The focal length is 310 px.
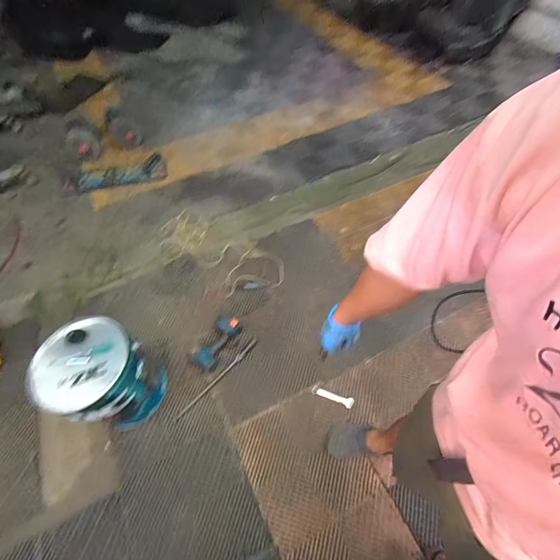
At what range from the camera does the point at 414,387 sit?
1254mm

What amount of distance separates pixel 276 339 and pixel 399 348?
21.04 inches

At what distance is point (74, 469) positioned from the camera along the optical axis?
1.17m

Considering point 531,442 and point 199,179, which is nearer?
point 531,442

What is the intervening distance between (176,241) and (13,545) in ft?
4.23

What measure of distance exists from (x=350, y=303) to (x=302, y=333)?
0.90m

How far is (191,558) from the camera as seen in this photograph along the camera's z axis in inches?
40.23

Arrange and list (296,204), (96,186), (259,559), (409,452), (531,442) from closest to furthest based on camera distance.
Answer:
(531,442)
(409,452)
(259,559)
(296,204)
(96,186)

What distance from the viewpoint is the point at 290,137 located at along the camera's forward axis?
7.657 feet

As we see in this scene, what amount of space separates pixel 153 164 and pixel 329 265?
131.8 cm

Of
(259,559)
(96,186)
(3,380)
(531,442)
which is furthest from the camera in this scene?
(96,186)

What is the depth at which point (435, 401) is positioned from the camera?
0.55 metres

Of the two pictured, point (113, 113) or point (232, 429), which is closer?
point (232, 429)

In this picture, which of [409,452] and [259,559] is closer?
[409,452]

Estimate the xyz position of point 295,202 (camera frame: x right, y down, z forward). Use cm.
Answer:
(9.2, -45.9, 184.7)

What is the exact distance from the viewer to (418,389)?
1.25m

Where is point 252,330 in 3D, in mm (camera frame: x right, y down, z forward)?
(-120, 225, 1387)

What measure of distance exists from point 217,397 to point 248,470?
281 mm

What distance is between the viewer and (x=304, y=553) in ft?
3.32

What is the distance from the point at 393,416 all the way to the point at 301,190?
131.1 cm

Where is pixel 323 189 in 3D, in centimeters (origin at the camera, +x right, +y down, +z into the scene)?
(26.2, -54.9, 189.2)

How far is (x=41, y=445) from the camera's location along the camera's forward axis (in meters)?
1.17

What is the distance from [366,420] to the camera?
1195mm
